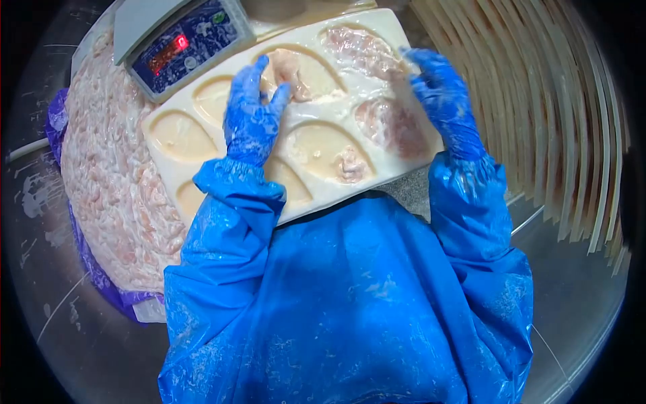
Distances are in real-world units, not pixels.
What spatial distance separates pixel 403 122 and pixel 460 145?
0.123 meters

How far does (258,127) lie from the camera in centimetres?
20.9

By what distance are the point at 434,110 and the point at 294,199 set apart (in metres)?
0.247

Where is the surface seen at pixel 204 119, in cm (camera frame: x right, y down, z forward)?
(-18.9, -13.1, 27.9)

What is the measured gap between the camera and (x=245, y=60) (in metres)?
0.253

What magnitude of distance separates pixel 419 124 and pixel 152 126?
18.55 inches

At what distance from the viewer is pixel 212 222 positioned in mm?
209

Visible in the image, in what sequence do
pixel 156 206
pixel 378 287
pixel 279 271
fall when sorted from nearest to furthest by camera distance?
pixel 378 287 → pixel 279 271 → pixel 156 206

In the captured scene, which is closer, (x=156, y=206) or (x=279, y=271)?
(x=279, y=271)

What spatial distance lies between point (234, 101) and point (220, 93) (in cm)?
10.2

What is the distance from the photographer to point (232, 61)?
0.828 feet

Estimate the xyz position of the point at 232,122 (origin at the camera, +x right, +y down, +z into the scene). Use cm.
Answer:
(-10.1, -8.8, 20.9)

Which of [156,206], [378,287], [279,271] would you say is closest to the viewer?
[378,287]

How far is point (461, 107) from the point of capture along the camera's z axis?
0.600 ft

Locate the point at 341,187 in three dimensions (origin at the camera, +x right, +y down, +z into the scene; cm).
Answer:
(3.2, -2.1, 33.3)

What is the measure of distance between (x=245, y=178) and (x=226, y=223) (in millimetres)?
55

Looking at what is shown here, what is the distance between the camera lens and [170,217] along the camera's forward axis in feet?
1.073

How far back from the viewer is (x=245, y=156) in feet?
0.703

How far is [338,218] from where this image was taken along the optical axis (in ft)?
1.204

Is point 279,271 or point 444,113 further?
point 279,271

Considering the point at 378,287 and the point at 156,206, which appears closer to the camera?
the point at 378,287

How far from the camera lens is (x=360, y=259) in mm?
238

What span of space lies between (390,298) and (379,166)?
21.0cm
